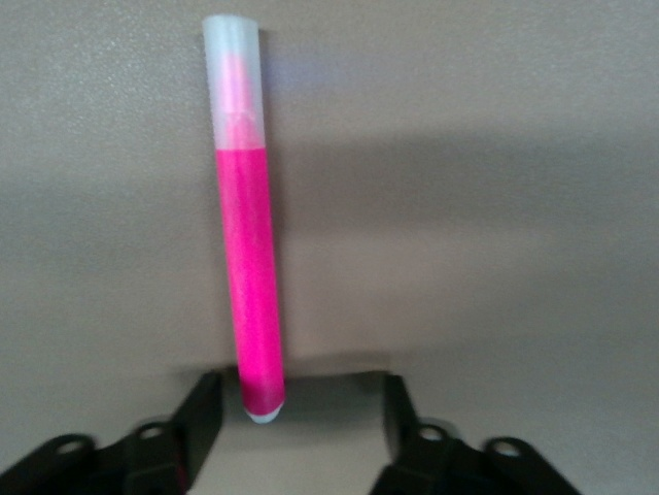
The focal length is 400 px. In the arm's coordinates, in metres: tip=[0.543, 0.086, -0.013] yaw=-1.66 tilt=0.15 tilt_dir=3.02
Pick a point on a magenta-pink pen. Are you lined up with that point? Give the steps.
Magenta-pink pen: at (230, 35)
Going straight down, the gripper lands at: (305, 394)
Offset right in the picture ≈ -0.016 m
Offset up in the picture ≈ 0.129 m
Picture right, in the arm's axes = (cos(yaw), sin(yaw)) = (cos(-1.66), sin(-1.66)) = (-0.089, -0.996)
Picture up, in the arm's axes = (-sin(yaw), cos(yaw)) = (0.996, -0.089)
Move = offset right * picture right + offset up * picture up = -0.016 * (-0.089, -0.996) + 0.129 * (0.996, -0.089) = (0.130, 0.004) m
New position = tip + move = (0.543, 0.086) + (0.130, 0.004) = (0.673, 0.090) m
Length of the move = sqrt(0.130^2 + 0.004^2) = 0.130 m
Lined up (within 0.02 m)? 0.130 >= 0.02, so no
